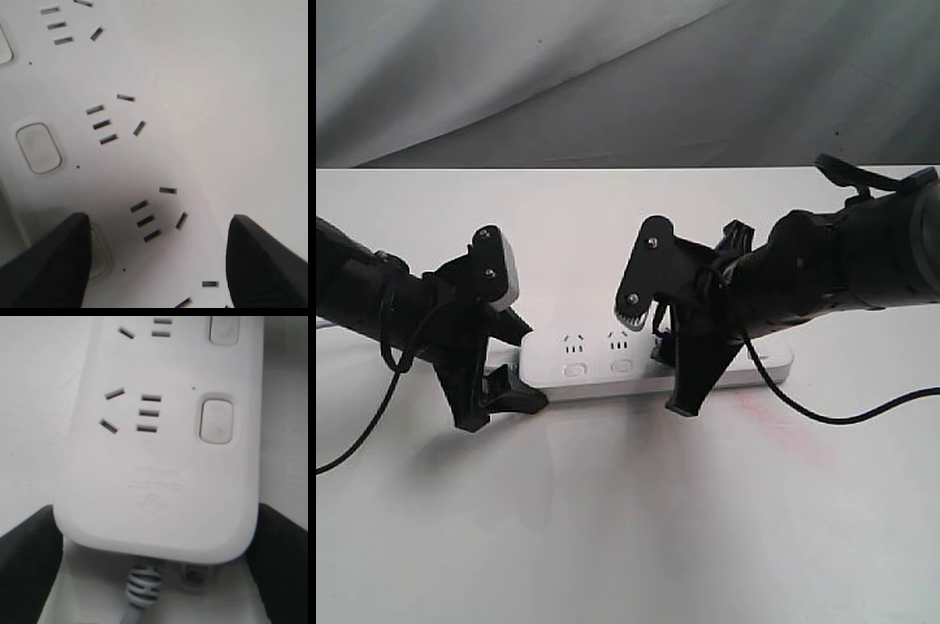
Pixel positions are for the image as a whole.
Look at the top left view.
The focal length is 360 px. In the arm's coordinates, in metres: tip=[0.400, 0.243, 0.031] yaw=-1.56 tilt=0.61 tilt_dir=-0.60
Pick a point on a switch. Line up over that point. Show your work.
Switch: pixel (98, 253)
Going straight down, the gripper lands at: (140, 250)
Gap right in the image ≈ -0.017 m
Gap up in the image ≈ 0.000 m
Image right, in the arm's axes = (cos(yaw), sin(yaw)) = (cos(-1.56), sin(-1.56)) = (0.011, -1.000)
Image up, in the arm's axes = (-sin(yaw), cos(yaw)) = (1.000, 0.011)
Move = gap right × image right + gap up × image up = -0.017 × (0.011, -1.000) + 0.000 × (1.000, 0.011) = (0.000, 0.017) m
New position = tip + move = (0.400, 0.243) + (0.000, 0.017) = (0.400, 0.260) m
Length of the move = √(0.000² + 0.017²) = 0.017 m
Lined up before moving (within 0.02 m)? 0.017 < 0.02, so yes
